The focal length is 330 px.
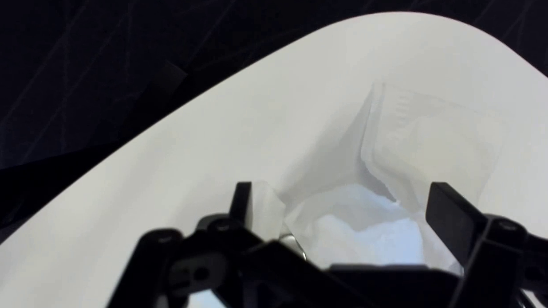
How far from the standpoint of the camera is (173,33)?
91.3cm

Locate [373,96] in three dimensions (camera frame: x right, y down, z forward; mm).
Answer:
(75, -43, 243)

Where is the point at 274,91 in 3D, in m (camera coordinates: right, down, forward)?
(0.001, -0.045, 0.236)

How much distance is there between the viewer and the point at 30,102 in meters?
0.91

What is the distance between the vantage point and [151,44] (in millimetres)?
912

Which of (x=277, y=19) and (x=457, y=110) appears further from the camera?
(x=277, y=19)

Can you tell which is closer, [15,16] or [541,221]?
[541,221]

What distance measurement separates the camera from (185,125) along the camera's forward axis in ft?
0.77

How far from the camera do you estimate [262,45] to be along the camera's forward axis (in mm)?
930

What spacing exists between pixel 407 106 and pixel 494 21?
38.67 inches

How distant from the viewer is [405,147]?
25.0 cm

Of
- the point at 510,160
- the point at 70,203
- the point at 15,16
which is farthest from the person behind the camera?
the point at 15,16

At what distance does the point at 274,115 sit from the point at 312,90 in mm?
34

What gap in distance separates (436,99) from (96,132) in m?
0.93

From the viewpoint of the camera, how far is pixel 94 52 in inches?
35.64

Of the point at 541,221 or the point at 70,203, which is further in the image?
the point at 541,221

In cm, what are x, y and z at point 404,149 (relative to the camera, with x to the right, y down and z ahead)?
(10.1, -0.3, 25.0)

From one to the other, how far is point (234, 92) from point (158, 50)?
2.566ft

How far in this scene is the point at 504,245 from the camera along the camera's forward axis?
0.10 meters

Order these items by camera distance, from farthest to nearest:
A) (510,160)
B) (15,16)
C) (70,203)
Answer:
(15,16) > (510,160) > (70,203)

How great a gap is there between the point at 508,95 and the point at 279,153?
0.18m

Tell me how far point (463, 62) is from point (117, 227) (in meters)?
0.29

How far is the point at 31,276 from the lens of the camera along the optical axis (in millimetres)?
241
